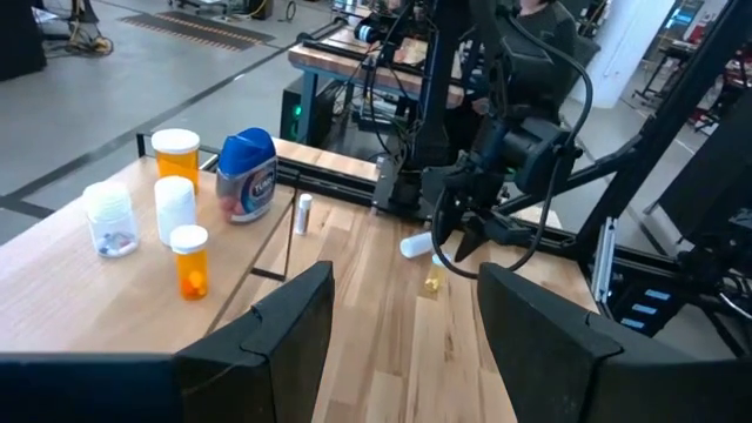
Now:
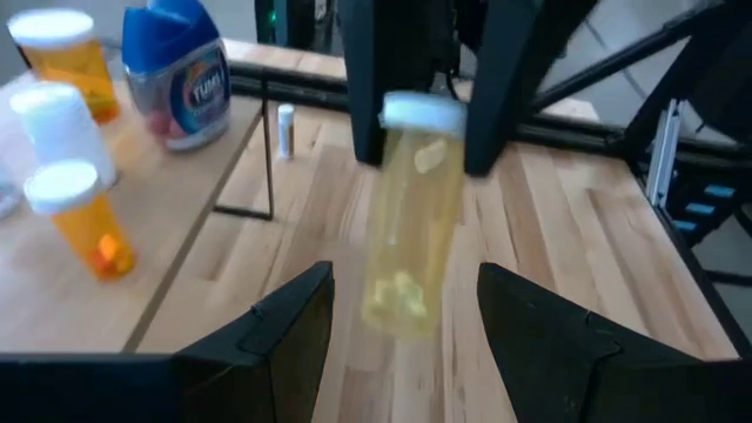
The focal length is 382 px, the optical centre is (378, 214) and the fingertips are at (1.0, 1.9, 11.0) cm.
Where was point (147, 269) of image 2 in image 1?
[214, 296]
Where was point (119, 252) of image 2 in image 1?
[203, 282]
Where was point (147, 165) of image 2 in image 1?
[216, 229]
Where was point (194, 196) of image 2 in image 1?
[245, 254]
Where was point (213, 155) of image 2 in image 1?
[258, 227]
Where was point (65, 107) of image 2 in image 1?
[185, 192]
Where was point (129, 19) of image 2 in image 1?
[228, 144]
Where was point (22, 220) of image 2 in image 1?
[140, 257]
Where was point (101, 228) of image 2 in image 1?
[193, 267]
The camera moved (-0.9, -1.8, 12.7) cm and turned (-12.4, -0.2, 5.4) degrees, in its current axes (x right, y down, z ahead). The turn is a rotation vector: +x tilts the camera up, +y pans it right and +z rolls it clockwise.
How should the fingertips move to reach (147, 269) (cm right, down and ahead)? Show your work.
Match in image 1: (214, 296)
Lens distortion: small
Corrected for the turn = (214, 296) rotated by (12.4, 0.2, -5.4) degrees = (224, 227)
Parallax in x = 224 - 147 = 77 px
Pixels from centre = 224 - 378 = -154 px
Depth = (focal length * move right - pixels from centre * move ahead) / parallax = (382 * (-0.9) - (-154) * 12.7) / 77 = (-343.8 - (-1955.8)) / 77 = 1612 / 77 = 20.9 cm
Right of the camera = (x - centre x) * depth / focal length = (147 - 378) * 20.9 / 382 = -12.6 cm
Down from the camera = (y - centre y) * depth / focal length = (269 - 214) * 20.9 / 382 = 3.0 cm
Offset = (right, down, depth) - fingertips = (-12.6, 3.0, 20.9) - (1.0, 1.9, 11.0) = (-13.6, 1.1, 9.9) cm
Would closing now pinch that exact spot? no
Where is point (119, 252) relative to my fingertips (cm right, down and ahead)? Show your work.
Match in image 1: (203, 282)
Lens distortion: small
Corrected for the turn = (203, 282) rotated by (12.4, 0.2, -5.4) degrees = (211, 214)
Parallax in x = 211 - 119 = 92 px
Pixels from centre = 211 - 378 = -167 px
Depth = (focal length * move right - pixels from centre * move ahead) / parallax = (382 * (-0.9) - (-167) * 12.7) / 92 = (-343.8 - (-2120.9)) / 92 = 1777.1 / 92 = 19.3 cm
Right of the camera ≈ -13.3 cm
Down from the camera ≈ 1.9 cm
Offset = (right, down, depth) - fingertips = (-13.3, 1.9, 19.3) - (1.0, 1.9, 11.0) = (-14.3, 0.0, 8.3) cm
Would closing now pinch that exact spot? no
